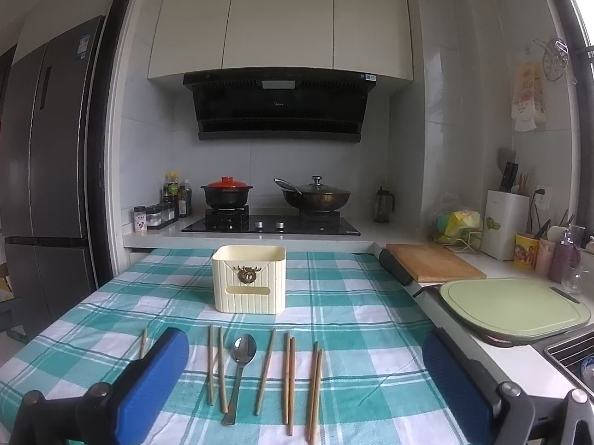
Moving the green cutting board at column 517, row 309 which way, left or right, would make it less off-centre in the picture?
Left
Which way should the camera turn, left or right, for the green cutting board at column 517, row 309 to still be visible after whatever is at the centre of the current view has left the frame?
Right
